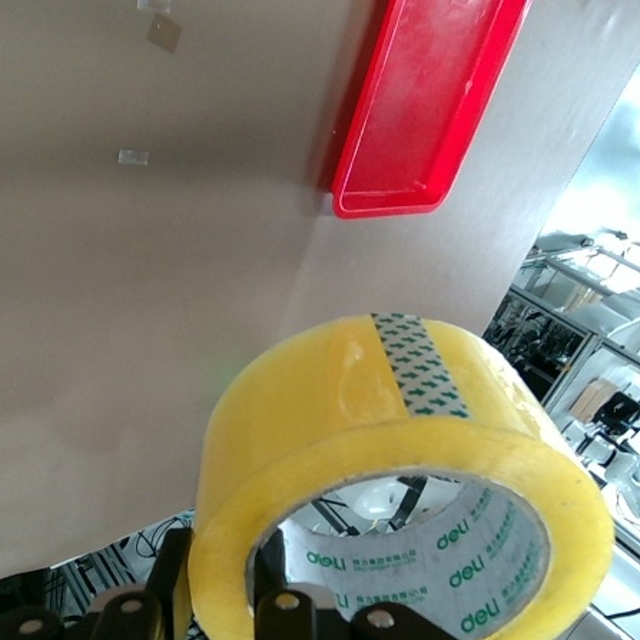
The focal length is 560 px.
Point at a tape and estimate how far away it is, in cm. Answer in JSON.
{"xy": [501, 551], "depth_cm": 16.6}
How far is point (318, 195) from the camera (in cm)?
75.0
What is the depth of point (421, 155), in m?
0.855
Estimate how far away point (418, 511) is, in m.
0.205
